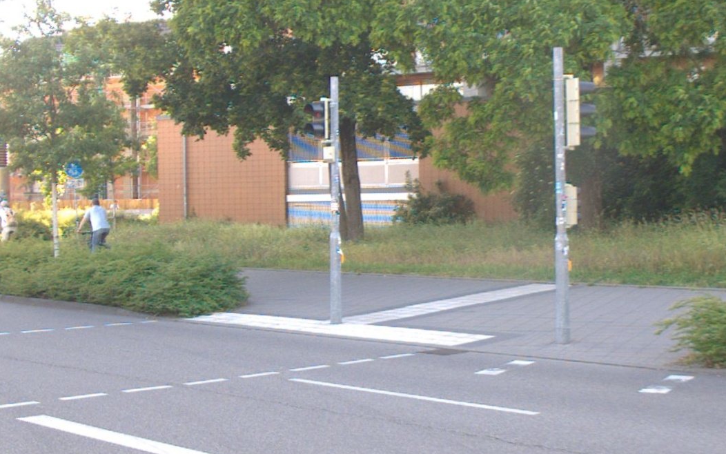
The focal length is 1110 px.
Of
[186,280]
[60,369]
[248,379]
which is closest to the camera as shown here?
[248,379]

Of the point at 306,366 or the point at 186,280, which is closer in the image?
the point at 306,366

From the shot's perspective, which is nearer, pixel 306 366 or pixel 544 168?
pixel 306 366

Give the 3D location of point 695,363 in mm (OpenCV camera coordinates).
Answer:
(3508, 1372, 11682)

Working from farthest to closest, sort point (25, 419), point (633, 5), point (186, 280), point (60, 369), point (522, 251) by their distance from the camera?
point (633, 5) > point (522, 251) > point (186, 280) > point (60, 369) > point (25, 419)

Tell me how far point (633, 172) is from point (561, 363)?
23888mm

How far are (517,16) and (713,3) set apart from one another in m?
3.79

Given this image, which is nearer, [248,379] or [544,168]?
[248,379]

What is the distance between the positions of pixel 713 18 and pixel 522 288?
639 centimetres

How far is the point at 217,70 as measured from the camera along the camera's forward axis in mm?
26315

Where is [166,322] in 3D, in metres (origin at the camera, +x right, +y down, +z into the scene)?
(-3.14, 1.46, 17.96)

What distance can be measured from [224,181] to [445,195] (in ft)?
33.5

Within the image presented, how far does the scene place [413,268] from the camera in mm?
23915

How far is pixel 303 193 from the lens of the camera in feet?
141

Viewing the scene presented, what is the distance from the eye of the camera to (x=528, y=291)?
1939 centimetres

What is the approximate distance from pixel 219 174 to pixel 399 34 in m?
23.7

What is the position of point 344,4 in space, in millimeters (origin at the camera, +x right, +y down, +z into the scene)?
(-360, -4227, 22152)

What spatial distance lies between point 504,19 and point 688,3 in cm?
359

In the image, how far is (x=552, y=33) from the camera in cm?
2136

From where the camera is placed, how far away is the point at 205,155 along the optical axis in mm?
45057

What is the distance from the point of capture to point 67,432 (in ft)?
27.7

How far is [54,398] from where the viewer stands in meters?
10.1

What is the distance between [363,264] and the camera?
24906mm
